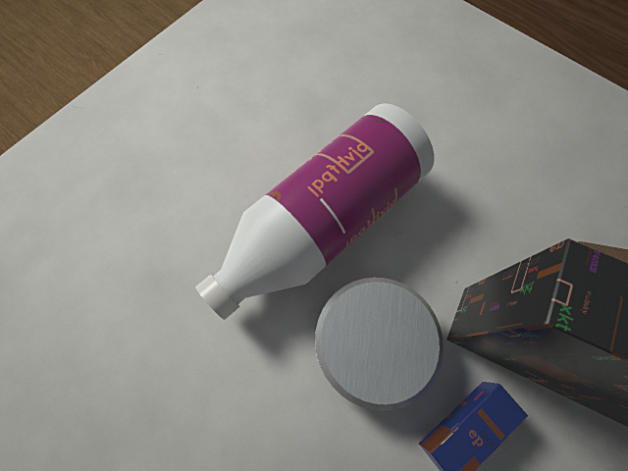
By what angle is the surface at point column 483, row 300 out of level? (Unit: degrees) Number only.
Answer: 90
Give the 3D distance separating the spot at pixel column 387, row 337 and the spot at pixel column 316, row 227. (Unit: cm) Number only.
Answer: 9
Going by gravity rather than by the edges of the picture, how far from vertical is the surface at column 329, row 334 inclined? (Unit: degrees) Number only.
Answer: 90
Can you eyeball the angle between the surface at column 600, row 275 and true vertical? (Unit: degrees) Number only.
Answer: 90
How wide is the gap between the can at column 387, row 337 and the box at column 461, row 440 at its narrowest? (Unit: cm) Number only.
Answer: 3
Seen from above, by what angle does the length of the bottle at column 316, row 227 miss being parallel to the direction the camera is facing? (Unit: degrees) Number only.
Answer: 48
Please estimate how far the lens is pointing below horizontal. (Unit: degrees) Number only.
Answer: 71
